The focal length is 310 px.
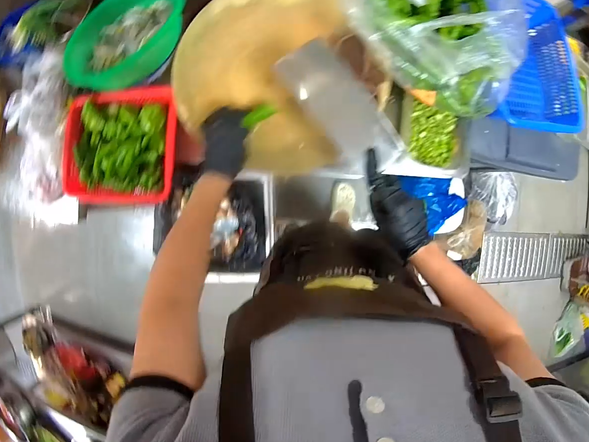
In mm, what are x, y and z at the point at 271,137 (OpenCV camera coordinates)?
(-45, -153, 552)

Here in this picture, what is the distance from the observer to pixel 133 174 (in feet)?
1.940

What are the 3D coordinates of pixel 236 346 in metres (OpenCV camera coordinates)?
(-0.051, 0.106, 0.242)

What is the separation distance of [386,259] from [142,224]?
1344 mm

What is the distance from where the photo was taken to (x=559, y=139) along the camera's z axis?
2.059 feet

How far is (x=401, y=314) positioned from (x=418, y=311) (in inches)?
0.70

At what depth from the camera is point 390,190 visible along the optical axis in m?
0.431

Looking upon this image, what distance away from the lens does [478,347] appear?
7.76 inches

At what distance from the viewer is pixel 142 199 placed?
2.059 feet

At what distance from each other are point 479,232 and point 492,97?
0.964m

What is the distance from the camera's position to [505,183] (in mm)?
1352

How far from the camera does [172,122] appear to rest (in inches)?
22.04

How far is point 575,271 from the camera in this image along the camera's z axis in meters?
1.643

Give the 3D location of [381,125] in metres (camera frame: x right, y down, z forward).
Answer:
(0.136, -0.152, 0.459)

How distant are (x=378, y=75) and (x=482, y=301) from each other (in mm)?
437

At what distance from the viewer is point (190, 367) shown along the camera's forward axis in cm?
26.3
